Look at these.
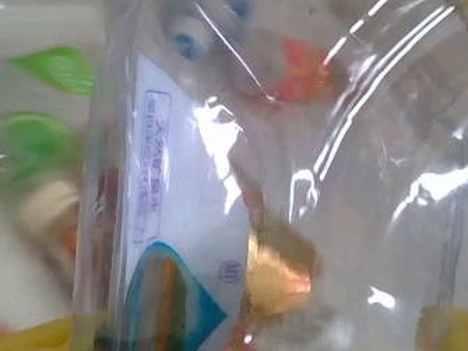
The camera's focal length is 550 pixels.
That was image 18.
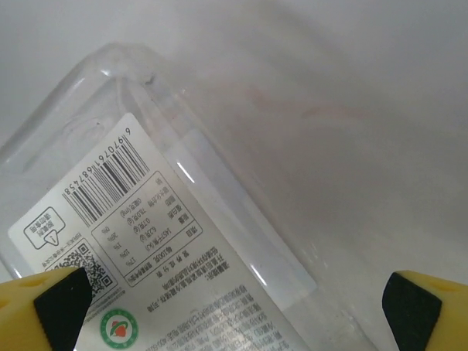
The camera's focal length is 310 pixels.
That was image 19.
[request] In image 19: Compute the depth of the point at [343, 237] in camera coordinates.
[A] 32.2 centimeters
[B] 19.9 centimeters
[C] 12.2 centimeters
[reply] C
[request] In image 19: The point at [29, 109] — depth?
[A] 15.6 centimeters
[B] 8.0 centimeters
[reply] A
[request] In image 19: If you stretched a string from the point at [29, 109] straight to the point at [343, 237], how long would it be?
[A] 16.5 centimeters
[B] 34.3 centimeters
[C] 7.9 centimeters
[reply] A
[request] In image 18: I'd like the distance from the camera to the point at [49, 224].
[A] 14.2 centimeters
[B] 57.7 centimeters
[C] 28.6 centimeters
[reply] C
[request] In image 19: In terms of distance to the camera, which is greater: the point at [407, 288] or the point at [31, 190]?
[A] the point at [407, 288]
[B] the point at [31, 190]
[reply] B
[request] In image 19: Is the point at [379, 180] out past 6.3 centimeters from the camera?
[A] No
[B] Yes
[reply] B
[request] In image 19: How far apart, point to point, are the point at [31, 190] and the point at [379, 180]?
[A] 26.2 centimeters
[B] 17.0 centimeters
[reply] B
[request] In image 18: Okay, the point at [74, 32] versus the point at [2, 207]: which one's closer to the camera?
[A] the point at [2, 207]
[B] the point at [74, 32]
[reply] A
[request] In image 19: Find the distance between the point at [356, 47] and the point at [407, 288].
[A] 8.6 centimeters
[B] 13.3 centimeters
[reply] A
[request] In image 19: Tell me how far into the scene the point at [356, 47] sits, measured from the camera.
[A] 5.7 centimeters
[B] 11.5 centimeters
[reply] B
